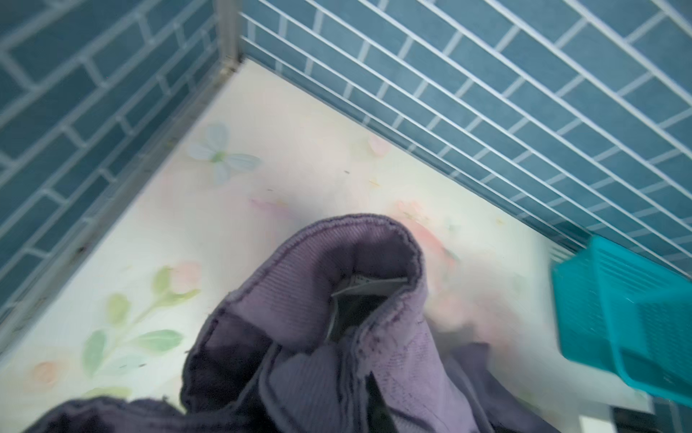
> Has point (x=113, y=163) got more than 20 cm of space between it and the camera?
Yes
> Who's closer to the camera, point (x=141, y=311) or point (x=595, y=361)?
point (x=141, y=311)
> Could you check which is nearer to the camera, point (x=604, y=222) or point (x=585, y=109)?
point (x=585, y=109)
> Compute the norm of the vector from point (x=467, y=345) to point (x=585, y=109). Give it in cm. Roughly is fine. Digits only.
41
